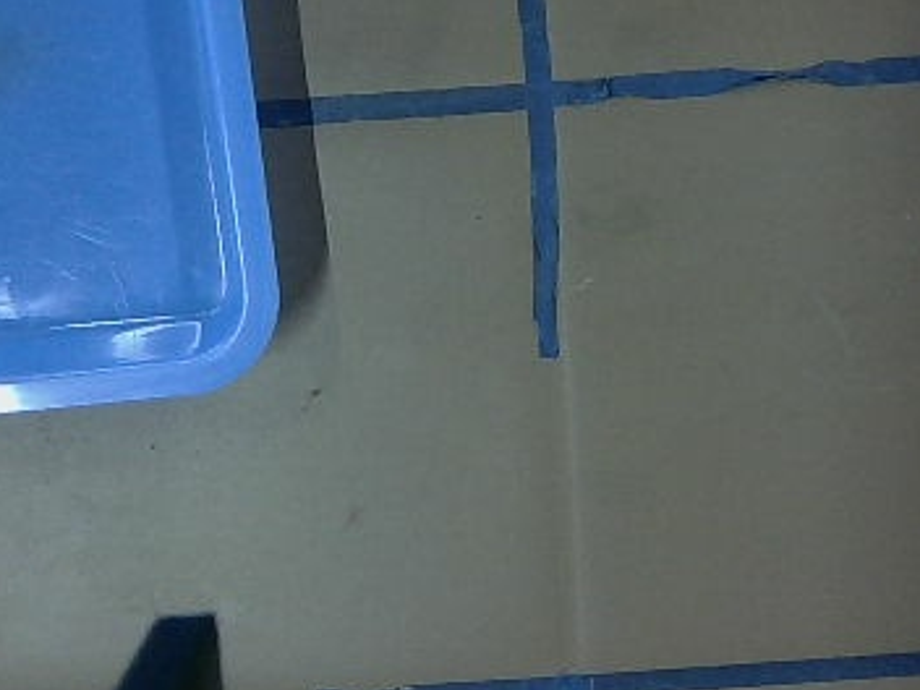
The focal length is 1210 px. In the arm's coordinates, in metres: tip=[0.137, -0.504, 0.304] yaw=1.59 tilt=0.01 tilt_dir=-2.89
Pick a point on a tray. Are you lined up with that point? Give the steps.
Tray: pixel (239, 43)
Spot straight below the gripper: (531, 286)
Offset right in the picture: about -0.101 m
Offset up in the picture: about 0.093 m
Picture right, in the arm's axes = (cos(yaw), sin(yaw)) = (cos(1.59), sin(1.59)) = (-0.019, 1.000)
Picture up, in the arm's axes = (-sin(yaw), cos(yaw)) = (-1.000, -0.019)
Move = offset right * picture right + offset up * picture up = -0.101 * (-0.019, 1.000) + 0.093 * (-1.000, -0.019) = (-0.091, -0.103) m
New position = tip + move = (0.137, -0.504) + (-0.091, -0.103) = (0.046, -0.607) m
Length of the move = sqrt((-0.091)^2 + (-0.103)^2) = 0.137 m
Lined up (within 0.02 m)? 0.137 >= 0.02, so no
